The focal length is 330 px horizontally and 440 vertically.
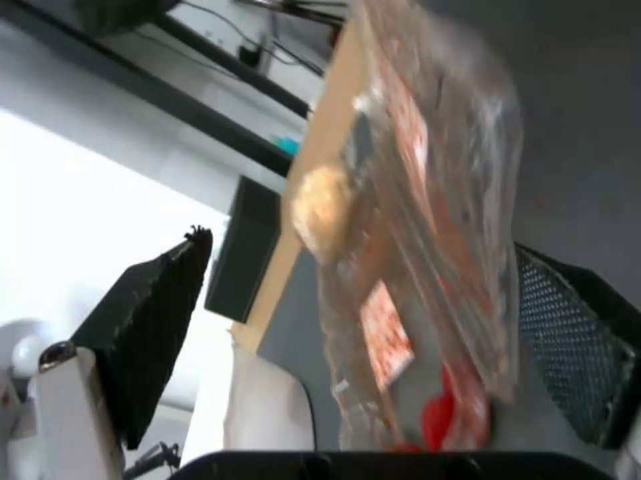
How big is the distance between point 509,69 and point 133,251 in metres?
0.80

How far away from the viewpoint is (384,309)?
26.0cm

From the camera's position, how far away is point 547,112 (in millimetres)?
176

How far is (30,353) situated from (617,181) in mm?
908

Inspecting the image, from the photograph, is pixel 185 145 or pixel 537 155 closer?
pixel 537 155

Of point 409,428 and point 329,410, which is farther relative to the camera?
point 329,410

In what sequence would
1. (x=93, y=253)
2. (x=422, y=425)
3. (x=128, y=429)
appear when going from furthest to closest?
(x=93, y=253)
(x=422, y=425)
(x=128, y=429)

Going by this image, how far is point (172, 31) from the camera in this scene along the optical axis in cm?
110.6

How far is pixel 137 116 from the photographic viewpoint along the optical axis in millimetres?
816

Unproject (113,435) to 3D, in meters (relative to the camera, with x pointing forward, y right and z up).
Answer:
(0.069, -0.045, -0.032)

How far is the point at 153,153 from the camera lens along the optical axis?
764 millimetres

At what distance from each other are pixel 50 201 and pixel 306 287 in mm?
625

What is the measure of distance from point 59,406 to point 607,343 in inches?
4.51

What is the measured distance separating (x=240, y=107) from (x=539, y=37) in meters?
1.21

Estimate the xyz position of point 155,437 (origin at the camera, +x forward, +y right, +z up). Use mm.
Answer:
(964, -497, -451)

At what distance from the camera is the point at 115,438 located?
7.1cm

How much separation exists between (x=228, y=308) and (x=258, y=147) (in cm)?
32.0

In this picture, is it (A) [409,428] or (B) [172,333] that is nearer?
(B) [172,333]

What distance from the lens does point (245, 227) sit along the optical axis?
2.083 ft

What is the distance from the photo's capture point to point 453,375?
179mm

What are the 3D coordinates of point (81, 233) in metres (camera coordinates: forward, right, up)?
(0.727, -0.541, 0.007)

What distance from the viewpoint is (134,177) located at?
0.69 m

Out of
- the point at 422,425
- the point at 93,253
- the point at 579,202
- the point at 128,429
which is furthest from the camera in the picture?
the point at 93,253
